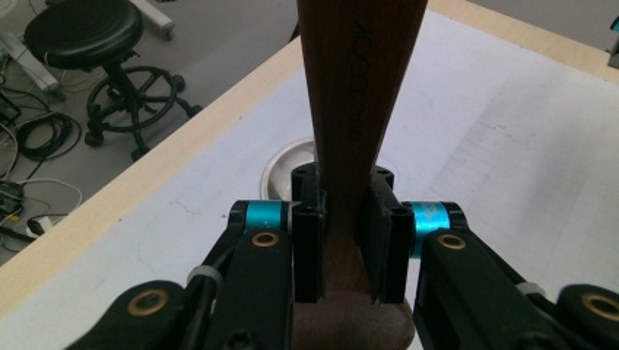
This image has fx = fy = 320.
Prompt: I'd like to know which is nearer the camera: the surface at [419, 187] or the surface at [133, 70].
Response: The surface at [419, 187].

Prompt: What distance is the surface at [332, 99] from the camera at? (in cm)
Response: About 7.0 cm.

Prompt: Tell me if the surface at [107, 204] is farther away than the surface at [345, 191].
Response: Yep.

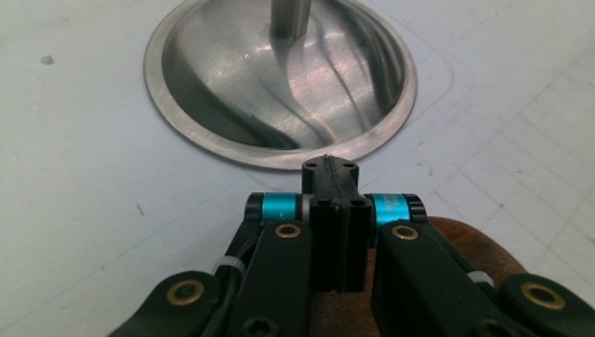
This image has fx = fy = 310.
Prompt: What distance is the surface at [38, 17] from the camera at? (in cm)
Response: About 17.2 cm.

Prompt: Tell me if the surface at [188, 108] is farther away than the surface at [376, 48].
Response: Nope.

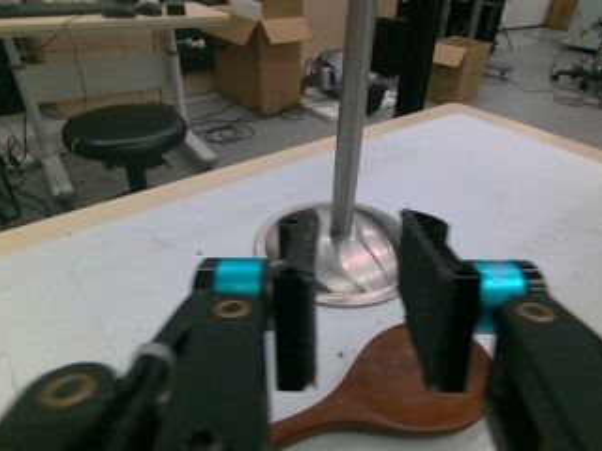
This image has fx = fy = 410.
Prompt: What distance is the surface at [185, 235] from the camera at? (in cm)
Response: About 37.9 cm.

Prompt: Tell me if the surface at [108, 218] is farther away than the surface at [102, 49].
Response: Nope.

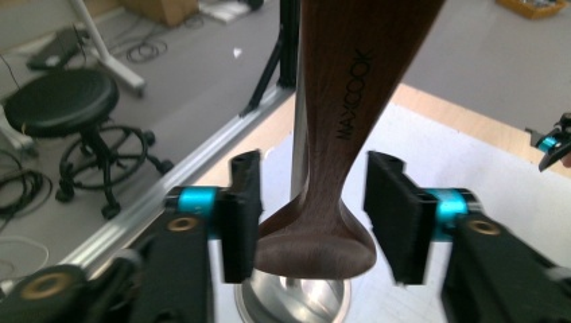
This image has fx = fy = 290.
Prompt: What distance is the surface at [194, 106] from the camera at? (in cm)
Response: About 155.6 cm.

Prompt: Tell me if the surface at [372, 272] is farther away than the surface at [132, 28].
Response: Nope.

